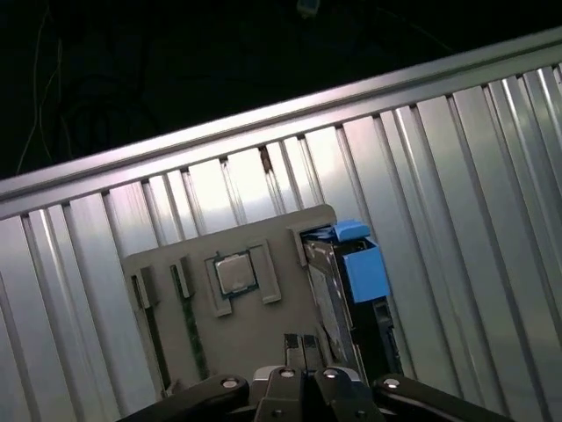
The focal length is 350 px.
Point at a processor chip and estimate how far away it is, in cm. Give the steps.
Position in the image: (234, 274)
Endpoints: (230, 255), (240, 292)
Apparent size = sqrt((240 - 230)**2 + (292 - 255)**2) = 38 px
Physical size ~ 3.5 cm
Depth = focal length * physical size / apparent size = 350 * 3.5 / 38 = 32.2 cm
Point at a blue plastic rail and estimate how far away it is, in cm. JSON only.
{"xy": [361, 264], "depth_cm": 18.3}
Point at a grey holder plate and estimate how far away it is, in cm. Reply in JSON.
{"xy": [263, 321], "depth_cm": 33.0}
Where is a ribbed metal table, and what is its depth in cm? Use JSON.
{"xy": [456, 176], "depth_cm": 35.2}
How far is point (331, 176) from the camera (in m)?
0.347
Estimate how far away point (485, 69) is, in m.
0.356
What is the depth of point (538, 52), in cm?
36.0
